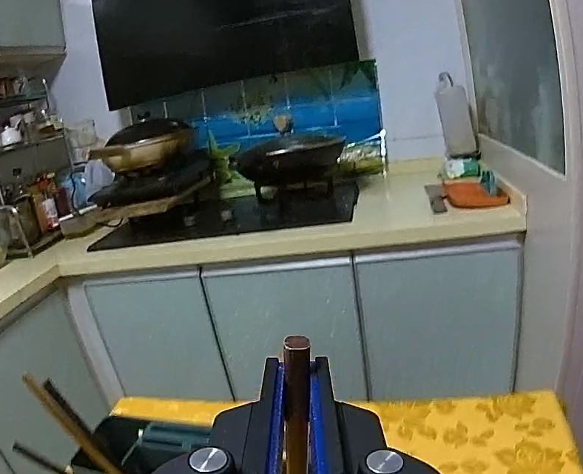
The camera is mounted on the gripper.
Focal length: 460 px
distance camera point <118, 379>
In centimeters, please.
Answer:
~125.8cm
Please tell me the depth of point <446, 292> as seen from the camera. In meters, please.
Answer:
~0.984m
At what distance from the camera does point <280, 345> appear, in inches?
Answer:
~43.5in
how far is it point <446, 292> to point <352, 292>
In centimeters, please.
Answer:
~21.5cm
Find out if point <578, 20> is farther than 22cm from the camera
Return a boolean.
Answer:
true
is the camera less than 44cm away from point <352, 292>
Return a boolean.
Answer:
false
